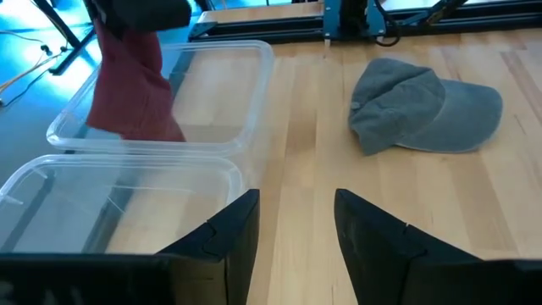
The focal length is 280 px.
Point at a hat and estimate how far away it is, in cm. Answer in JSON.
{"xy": [418, 111], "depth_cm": 37.9}
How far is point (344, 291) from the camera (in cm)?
31.1
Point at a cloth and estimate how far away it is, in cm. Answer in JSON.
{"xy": [132, 102], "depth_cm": 29.1}
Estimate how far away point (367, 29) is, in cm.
54.9
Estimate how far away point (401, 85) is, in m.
0.41
